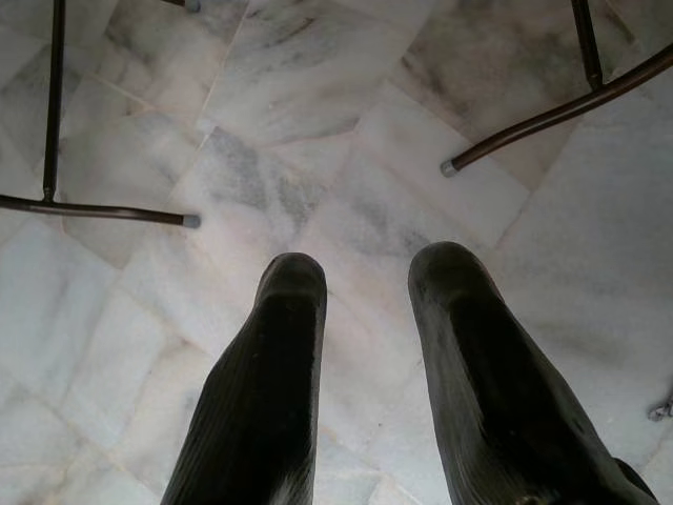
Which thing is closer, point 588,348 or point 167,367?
point 588,348

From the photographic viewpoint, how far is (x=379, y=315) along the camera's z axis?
0.716 meters

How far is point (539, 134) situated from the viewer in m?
0.704

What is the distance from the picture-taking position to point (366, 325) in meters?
0.718

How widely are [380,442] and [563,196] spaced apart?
0.482 meters

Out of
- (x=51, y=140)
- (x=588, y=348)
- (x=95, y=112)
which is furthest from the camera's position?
(x=95, y=112)

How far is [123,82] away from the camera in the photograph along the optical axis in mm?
916

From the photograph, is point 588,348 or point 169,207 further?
point 169,207

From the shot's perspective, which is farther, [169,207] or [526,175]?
[169,207]

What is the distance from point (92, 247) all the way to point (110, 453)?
392 mm

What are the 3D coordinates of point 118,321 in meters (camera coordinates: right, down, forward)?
(-0.420, 0.129, 0.830)

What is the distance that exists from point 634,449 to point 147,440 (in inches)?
30.74

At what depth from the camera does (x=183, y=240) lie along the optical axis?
82.3 centimetres

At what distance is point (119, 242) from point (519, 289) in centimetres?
73.9

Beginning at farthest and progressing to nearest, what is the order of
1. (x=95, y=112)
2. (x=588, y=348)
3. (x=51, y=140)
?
(x=95, y=112) > (x=51, y=140) > (x=588, y=348)

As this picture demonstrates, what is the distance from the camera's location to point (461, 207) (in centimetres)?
71.4

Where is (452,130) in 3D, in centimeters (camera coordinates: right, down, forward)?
(19.3, -20.8, 73.9)

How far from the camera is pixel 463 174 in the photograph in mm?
723

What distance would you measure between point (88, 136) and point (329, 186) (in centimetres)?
54.3

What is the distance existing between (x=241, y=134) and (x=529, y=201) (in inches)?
20.92

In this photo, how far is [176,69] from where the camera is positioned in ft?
2.925

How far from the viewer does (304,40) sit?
0.846m

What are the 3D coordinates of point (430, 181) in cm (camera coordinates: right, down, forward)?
(15.4, -12.1, 73.3)
